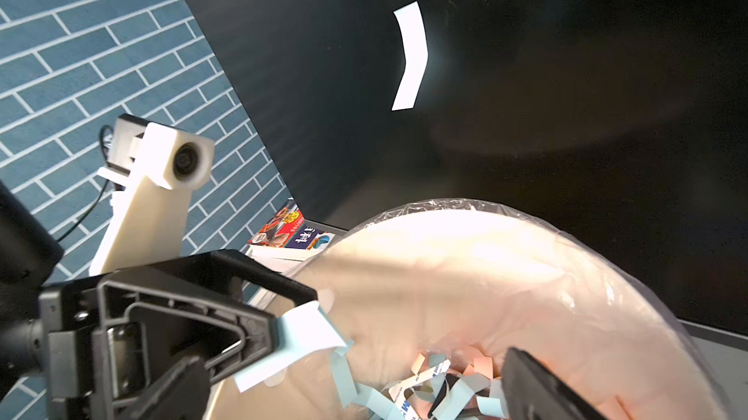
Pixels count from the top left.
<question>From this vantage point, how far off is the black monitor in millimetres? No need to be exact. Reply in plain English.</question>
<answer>The black monitor has a depth from the camera of 193 millimeters.</answer>
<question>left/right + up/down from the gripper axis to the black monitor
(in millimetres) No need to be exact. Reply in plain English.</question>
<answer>Depth aside, aligning with the black monitor needs a move of 156 millimeters right and 43 millimeters up.</answer>
